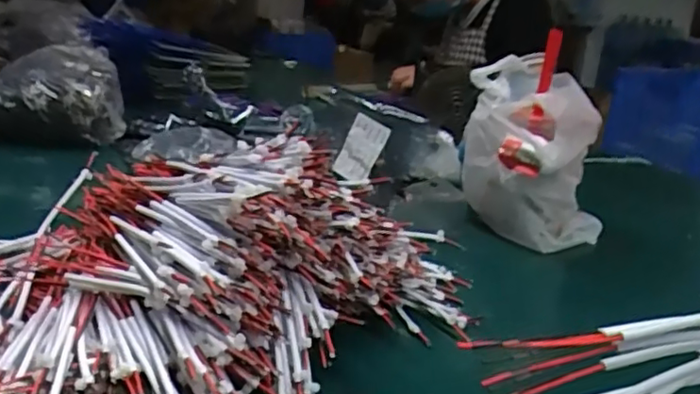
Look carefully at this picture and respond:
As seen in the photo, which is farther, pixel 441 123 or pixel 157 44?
pixel 157 44

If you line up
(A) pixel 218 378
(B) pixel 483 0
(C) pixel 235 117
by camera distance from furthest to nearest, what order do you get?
(B) pixel 483 0, (C) pixel 235 117, (A) pixel 218 378

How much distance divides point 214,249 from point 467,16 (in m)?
1.19

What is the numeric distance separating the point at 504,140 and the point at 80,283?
42.1cm

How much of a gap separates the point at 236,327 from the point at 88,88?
62.3cm

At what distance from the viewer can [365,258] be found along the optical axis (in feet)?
1.51

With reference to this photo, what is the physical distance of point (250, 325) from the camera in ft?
1.10

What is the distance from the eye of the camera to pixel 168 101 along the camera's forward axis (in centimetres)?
115.7

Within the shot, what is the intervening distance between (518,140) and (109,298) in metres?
0.41

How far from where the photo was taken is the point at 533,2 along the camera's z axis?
125.0cm

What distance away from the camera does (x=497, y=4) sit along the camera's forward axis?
4.343 feet

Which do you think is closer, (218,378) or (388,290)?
(218,378)

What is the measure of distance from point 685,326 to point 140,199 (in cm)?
31.6

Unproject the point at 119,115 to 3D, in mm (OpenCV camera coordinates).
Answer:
(-324, -115, 864)

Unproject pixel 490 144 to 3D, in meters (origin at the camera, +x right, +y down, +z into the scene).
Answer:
(0.146, -0.055, 0.644)

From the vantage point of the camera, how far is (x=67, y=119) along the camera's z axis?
828mm

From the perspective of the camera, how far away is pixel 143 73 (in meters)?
1.11

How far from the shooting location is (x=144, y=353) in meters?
0.33

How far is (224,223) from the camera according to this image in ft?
1.12

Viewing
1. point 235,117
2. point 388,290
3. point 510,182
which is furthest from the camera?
point 235,117

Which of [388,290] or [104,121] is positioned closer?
[388,290]

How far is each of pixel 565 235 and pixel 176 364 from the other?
46.7cm

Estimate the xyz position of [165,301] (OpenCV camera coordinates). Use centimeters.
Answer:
(-9.8, 5.6, 32.8)
